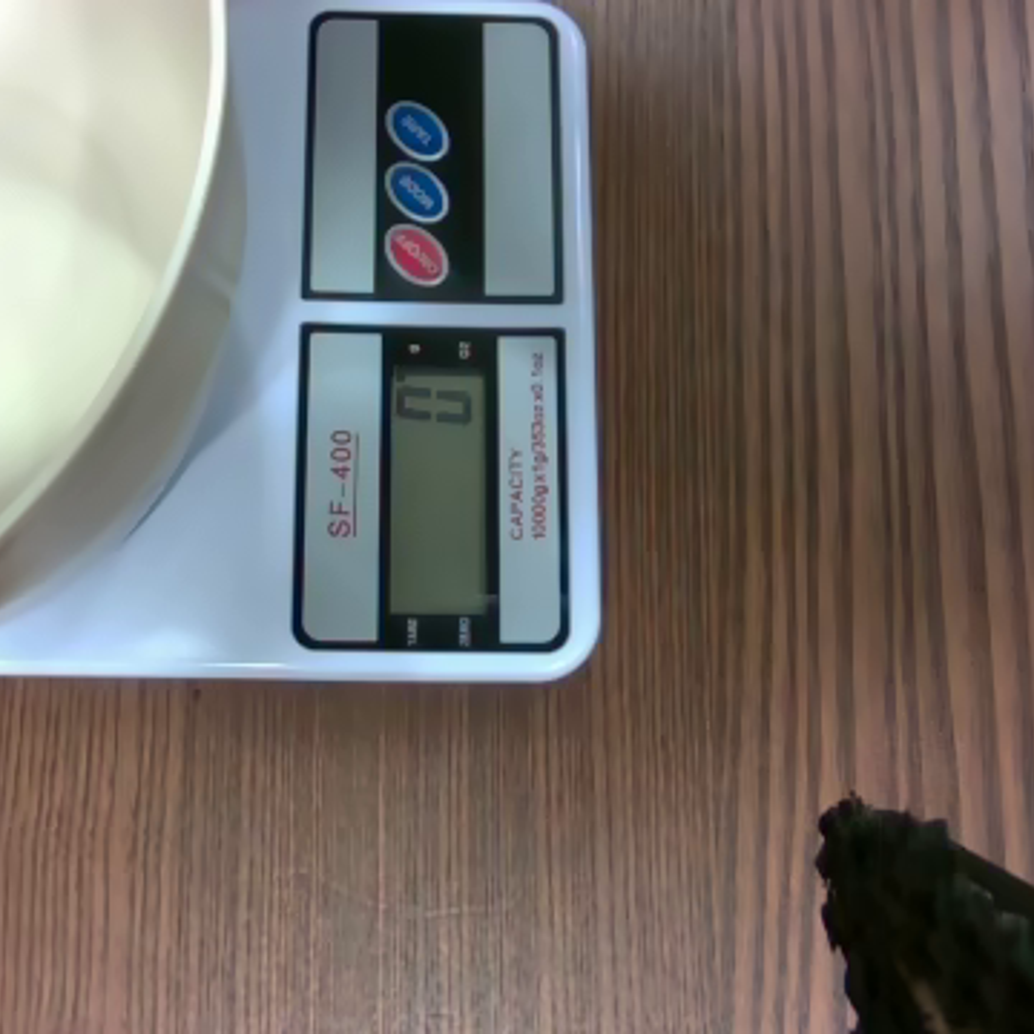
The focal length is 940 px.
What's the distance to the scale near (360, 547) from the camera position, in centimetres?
It's about 19.1 cm away.
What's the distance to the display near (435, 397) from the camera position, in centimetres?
It's about 19.5 cm away.
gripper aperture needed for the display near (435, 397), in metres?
My estimate is 0.019 m.
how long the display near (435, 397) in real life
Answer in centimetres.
5.1 cm.
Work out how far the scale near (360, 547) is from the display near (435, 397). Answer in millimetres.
Roughly 35 mm in a straight line.
